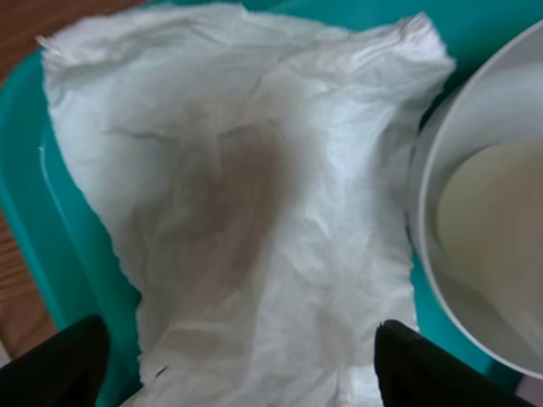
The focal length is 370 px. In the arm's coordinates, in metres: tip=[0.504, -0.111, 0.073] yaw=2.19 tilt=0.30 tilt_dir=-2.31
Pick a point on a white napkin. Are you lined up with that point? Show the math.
White napkin: pixel (235, 113)
Where the gripper would land: (246, 285)
Error right in the image: about -0.007 m
Error up in the image: about 0.061 m
Image right, in the arm's axes = (cos(yaw), sin(yaw)) = (cos(2.19), sin(2.19)) = (-0.580, 0.814)
Image up, in the arm's axes = (-sin(yaw), cos(yaw)) = (-0.814, -0.580)
Move = error right * image right + error up * image up = -0.007 * (-0.580, 0.814) + 0.061 * (-0.814, -0.580) = (-0.046, -0.041) m
New position = tip + move = (0.504, -0.111) + (-0.046, -0.041) = (0.458, -0.152) m
Distance to move = sqrt((-0.046)^2 + (-0.041)^2) = 0.062 m
Lined up (within 0.02 m)? 0.062 >= 0.02, so no
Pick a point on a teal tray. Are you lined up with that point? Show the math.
Teal tray: pixel (65, 243)
Where the gripper would land: (246, 285)
Error right in the image: about -0.086 m
Error up in the image: about 0.003 m
Image right, in the arm's axes = (cos(yaw), sin(yaw)) = (cos(2.19), sin(2.19)) = (-0.580, 0.814)
Image up, in the arm's axes = (-sin(yaw), cos(yaw)) = (-0.814, -0.580)
Move = error right * image right + error up * image up = -0.086 * (-0.580, 0.814) + 0.003 * (-0.814, -0.580) = (0.047, -0.072) m
New position = tip + move = (0.504, -0.111) + (0.047, -0.072) = (0.551, -0.183) m
Distance to move = sqrt(0.047^2 + (-0.072)^2) = 0.086 m
Lined up (within 0.02 m)? 0.086 >= 0.02, so no
